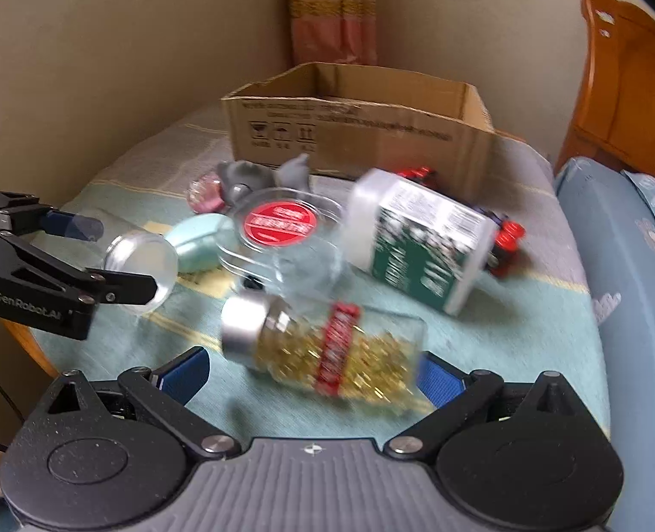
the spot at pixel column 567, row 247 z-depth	245 millimetres
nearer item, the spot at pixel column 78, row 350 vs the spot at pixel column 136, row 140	The spot at pixel column 78, row 350
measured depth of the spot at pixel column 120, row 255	154 millimetres
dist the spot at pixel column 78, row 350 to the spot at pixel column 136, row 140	411 millimetres
